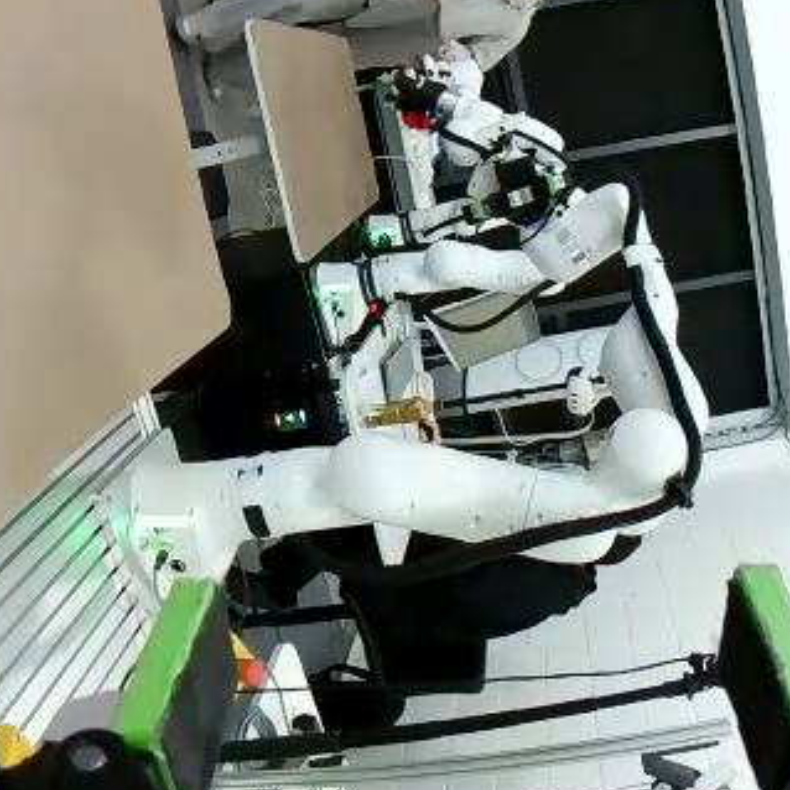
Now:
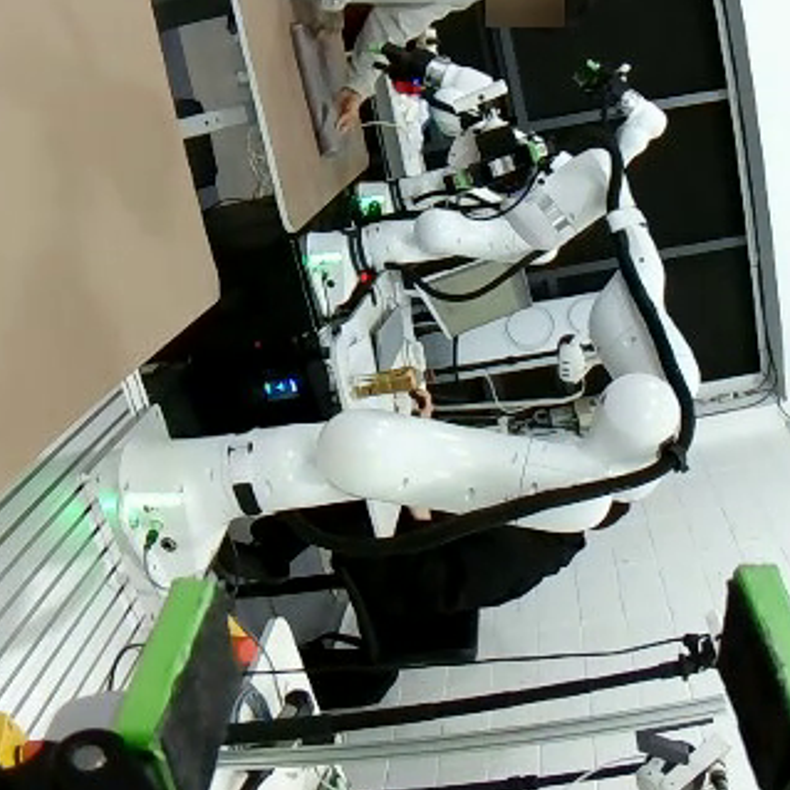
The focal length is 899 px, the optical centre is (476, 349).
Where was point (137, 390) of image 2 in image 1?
[148, 414]
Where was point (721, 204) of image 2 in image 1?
[730, 237]
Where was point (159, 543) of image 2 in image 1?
[169, 564]
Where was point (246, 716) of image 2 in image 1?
[252, 736]
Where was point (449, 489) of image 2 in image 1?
[456, 515]
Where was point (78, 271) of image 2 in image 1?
[92, 292]
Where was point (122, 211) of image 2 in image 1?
[136, 235]
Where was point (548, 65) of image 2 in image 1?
[560, 101]
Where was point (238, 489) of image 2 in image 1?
[248, 511]
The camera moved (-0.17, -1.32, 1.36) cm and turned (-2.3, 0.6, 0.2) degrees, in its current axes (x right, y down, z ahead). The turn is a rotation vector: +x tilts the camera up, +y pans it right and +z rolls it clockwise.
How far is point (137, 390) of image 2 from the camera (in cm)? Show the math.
In image 1: (148, 414)
Lens distortion: too large to triangulate
Depth ~ 121.4 cm
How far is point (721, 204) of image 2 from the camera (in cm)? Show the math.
In image 1: (730, 237)
Lens distortion: too large to triangulate
Depth ~ 496.7 cm
